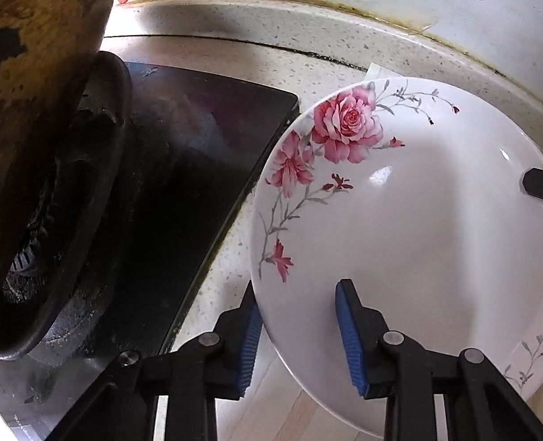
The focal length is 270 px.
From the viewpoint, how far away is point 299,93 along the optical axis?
18.6 centimetres

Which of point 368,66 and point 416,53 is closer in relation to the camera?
point 416,53

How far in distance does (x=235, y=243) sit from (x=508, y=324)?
18.0cm

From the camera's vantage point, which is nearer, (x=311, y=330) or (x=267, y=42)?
(x=311, y=330)

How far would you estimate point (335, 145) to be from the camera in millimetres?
140

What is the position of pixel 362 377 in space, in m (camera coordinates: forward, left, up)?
(0.067, -0.025, -0.046)

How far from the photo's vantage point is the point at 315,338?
0.113m

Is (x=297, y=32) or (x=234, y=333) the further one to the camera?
(x=297, y=32)

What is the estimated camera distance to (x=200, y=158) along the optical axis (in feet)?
0.547

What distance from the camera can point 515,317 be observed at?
4.45 inches

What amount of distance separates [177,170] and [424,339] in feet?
0.590

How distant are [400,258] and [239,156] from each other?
11.6 cm

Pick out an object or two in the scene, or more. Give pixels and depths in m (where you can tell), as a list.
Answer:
- scorched wok [17,99]
- rose plate [421,233]: 0.147 m
- black stove [190,162]: 0.166 m

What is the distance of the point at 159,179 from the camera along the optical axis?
0.525ft

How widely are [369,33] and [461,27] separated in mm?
75

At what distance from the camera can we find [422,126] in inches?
5.73

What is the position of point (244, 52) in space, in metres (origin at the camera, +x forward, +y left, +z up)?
(0.208, 0.027, 0.148)

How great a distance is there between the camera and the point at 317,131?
0.453 ft
